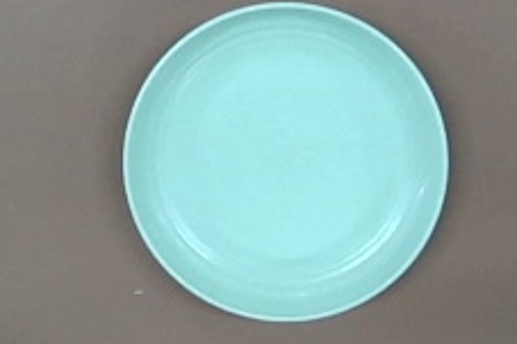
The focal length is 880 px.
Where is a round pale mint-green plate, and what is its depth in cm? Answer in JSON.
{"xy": [285, 133], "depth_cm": 55.5}
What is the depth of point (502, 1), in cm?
54.0
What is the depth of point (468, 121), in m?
0.555
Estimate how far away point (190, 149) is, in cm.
55.6
